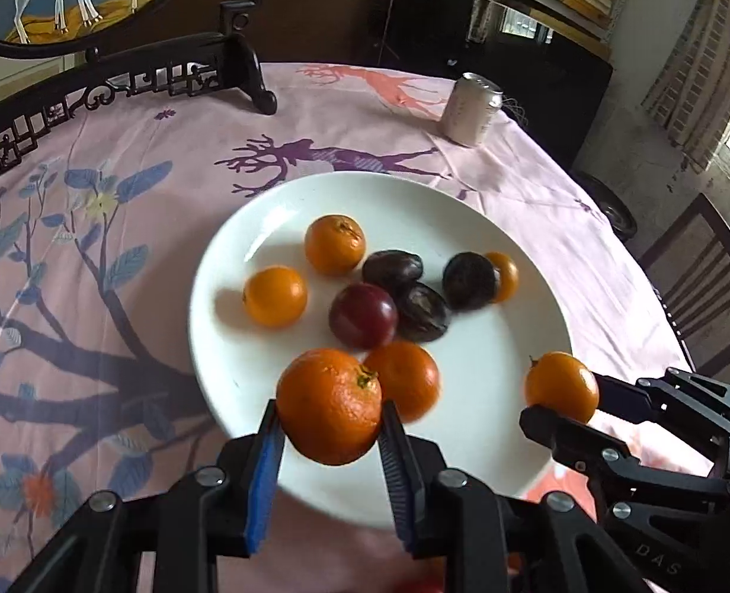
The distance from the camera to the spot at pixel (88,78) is 9.7 in.
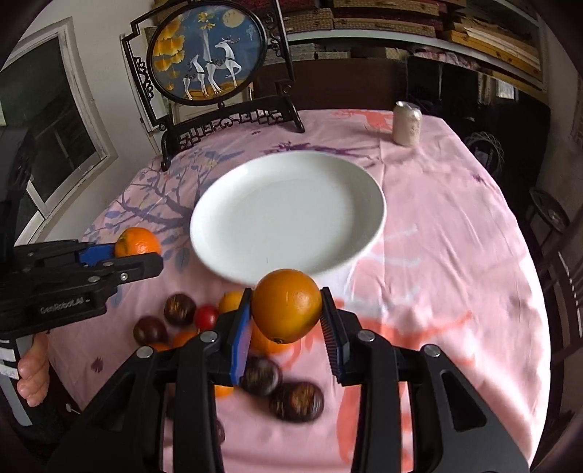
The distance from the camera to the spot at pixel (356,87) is 36.1 in.
